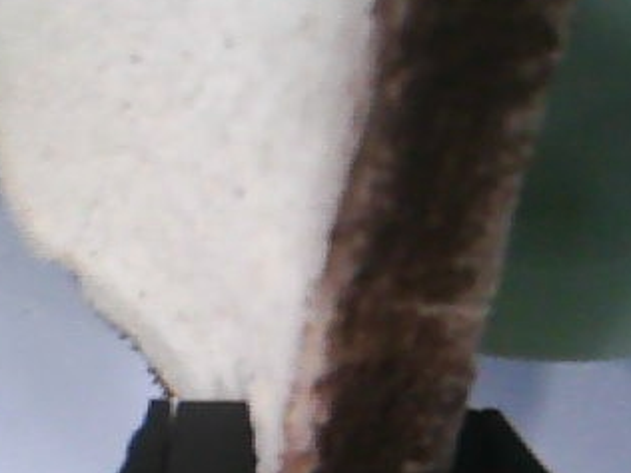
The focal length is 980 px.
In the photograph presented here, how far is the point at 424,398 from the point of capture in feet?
0.275

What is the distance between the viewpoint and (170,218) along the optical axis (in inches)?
5.14

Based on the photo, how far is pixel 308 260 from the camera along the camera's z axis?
9.5 centimetres

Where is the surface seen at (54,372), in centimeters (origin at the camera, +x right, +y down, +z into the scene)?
(-9.3, 4.8, 35.0)

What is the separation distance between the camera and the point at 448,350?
83 mm

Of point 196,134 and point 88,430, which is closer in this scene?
point 196,134

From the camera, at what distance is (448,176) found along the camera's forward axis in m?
0.076

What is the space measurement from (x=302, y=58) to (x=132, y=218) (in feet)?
0.168

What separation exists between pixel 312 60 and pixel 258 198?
0.020 meters

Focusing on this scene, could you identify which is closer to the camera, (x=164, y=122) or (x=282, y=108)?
(x=282, y=108)

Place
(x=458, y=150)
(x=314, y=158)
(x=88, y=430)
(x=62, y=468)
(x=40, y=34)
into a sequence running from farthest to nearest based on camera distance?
(x=62, y=468) > (x=88, y=430) > (x=40, y=34) > (x=314, y=158) > (x=458, y=150)

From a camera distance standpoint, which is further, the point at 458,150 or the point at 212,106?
the point at 212,106

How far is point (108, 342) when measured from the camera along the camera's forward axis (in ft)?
1.005

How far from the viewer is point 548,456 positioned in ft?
0.626

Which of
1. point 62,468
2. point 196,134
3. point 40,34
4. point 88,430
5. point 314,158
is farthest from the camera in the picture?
point 62,468

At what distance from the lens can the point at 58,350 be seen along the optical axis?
0.338 metres

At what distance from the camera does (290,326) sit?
106 millimetres

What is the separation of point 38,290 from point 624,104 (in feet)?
0.818

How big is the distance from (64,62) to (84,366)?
0.203 meters

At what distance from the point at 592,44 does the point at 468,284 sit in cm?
4.6

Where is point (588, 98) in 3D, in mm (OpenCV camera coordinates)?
(32, -16, 115)

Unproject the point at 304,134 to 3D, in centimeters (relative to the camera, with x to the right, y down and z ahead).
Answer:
(-0.1, -1.0, 9.9)
